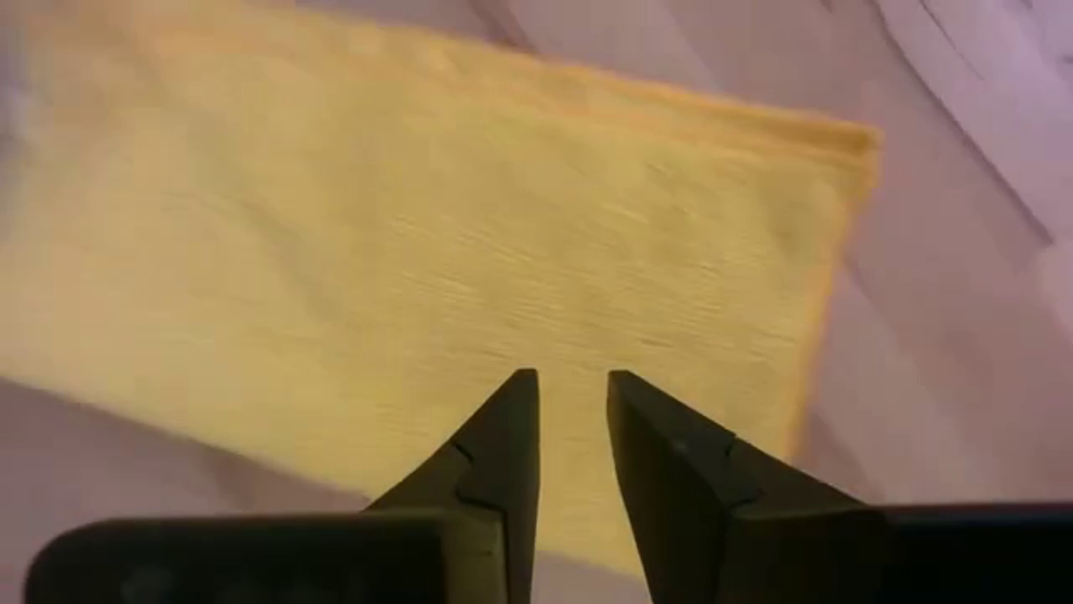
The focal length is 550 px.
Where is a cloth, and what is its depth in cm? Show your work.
Pixel: (419, 252)
Opposite edges: (360, 493), (459, 39)
Apparent span = √((459 − 360)² + (493 − 39)²) = 465 px
Actual span ≈ 16.1 cm
Depth = focal length × actual span ÷ apparent span = 550 × 16.1 ÷ 465 = 19.0 cm
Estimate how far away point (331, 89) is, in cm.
19.6
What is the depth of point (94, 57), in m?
0.207
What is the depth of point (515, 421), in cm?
7.9
